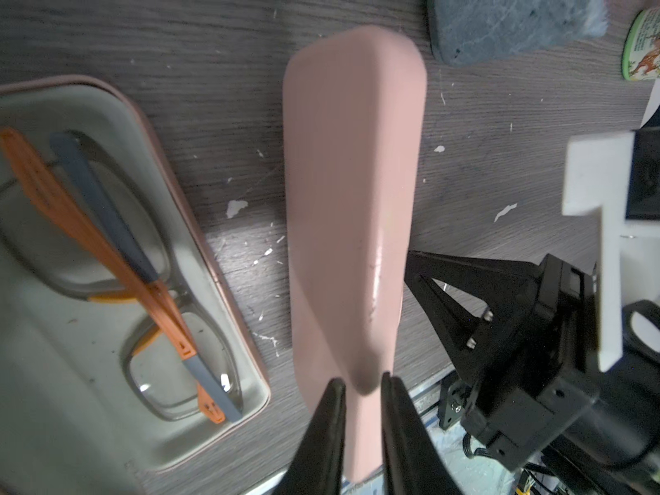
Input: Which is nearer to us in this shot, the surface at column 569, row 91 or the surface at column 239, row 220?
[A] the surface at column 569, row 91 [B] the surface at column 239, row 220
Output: [B]
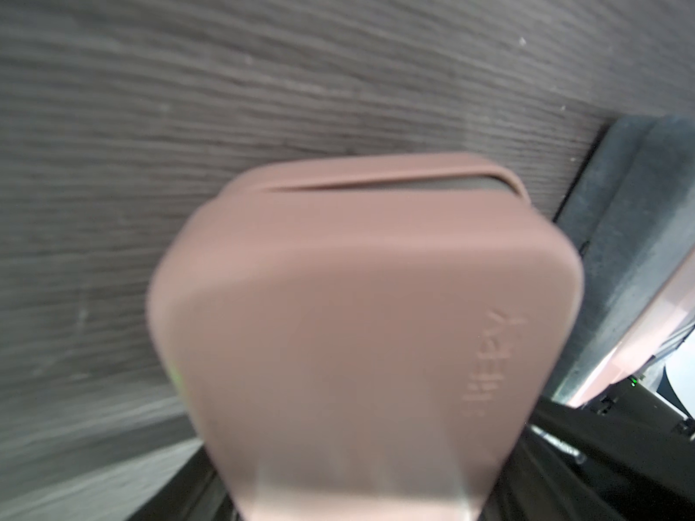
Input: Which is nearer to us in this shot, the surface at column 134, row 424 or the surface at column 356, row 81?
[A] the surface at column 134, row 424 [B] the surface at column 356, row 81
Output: [B]
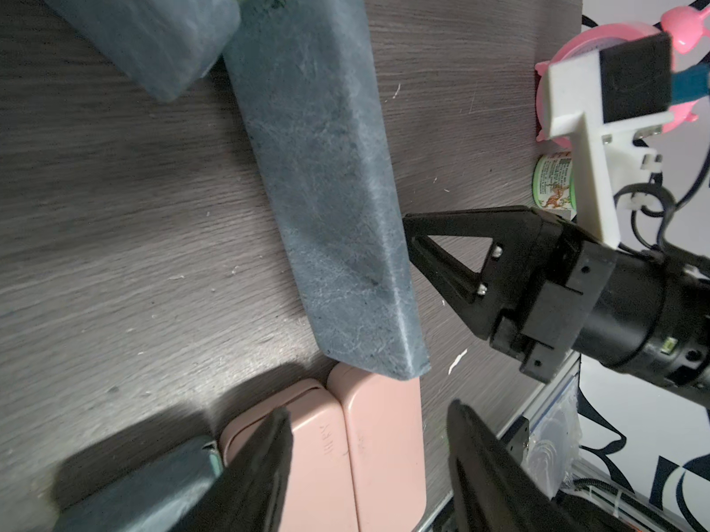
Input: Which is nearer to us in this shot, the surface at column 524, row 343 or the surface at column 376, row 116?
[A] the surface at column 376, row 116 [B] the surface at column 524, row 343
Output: [A]
